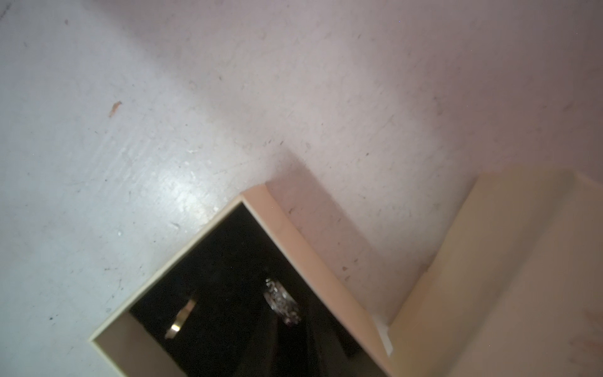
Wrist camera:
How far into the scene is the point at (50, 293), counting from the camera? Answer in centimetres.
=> Approx. 12.0 centimetres.
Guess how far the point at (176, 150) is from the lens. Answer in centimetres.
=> Approx. 10.5 centimetres.
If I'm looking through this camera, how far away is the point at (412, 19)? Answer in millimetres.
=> Approx. 93 millimetres.
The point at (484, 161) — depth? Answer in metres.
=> Approx. 0.097 metres.
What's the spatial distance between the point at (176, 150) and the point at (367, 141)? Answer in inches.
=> Approx. 3.7 inches.
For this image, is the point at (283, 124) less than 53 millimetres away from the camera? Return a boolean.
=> False
